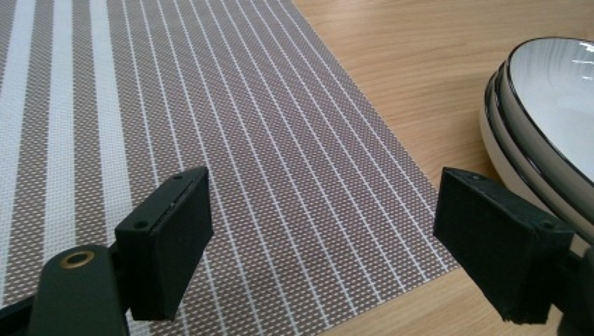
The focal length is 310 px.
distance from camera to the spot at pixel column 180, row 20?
approx. 23.1 cm

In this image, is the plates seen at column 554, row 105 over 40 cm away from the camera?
no

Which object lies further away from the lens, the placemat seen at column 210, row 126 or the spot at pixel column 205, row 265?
the placemat seen at column 210, row 126

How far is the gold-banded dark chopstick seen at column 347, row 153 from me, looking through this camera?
not in the image

